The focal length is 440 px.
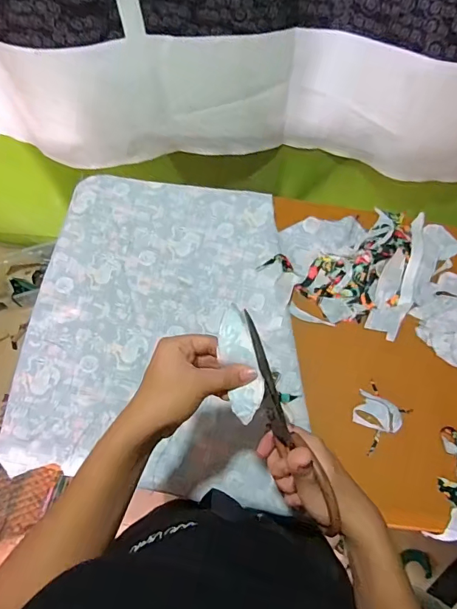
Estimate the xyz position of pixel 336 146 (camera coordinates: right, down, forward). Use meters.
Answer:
(0.207, -0.290, 0.886)

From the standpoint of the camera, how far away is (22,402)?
0.610 meters

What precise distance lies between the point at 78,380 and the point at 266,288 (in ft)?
1.006

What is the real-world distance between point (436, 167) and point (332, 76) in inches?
10.06

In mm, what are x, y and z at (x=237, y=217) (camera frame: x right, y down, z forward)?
(16, -132, 743)

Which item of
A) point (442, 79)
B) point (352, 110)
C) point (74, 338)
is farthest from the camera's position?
point (352, 110)

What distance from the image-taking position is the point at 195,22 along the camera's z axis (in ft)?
2.252

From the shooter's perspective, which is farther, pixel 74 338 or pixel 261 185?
pixel 261 185

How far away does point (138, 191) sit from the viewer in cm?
76.9

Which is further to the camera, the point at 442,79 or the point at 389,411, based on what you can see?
the point at 442,79

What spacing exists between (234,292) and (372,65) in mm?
424

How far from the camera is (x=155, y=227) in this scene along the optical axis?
0.741 metres

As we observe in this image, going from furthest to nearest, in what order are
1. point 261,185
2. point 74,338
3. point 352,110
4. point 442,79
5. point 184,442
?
point 261,185 > point 352,110 > point 442,79 > point 74,338 > point 184,442

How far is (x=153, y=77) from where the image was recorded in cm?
77.3

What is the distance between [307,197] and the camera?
41.01 inches

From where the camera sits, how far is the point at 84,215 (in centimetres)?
74.1

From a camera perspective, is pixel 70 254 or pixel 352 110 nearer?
pixel 70 254

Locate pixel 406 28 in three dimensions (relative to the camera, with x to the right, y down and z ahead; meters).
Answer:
(0.245, -0.369, 0.659)

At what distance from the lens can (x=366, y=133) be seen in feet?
2.759

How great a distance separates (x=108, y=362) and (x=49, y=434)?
127 millimetres

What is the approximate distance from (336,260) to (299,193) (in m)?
0.370

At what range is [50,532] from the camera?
33.0 centimetres

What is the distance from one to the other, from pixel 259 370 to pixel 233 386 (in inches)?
1.06
